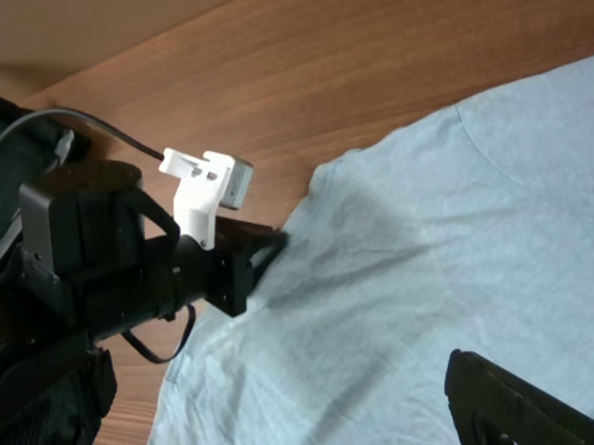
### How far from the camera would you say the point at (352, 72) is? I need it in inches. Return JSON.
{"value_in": 17}

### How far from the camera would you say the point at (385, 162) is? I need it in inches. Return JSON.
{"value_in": 16}

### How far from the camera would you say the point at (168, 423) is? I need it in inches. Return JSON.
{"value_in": 17}

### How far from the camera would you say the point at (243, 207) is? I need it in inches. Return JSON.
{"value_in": 18}

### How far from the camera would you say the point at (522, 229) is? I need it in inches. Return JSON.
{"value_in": 13}

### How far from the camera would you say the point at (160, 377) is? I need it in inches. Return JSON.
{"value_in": 17}

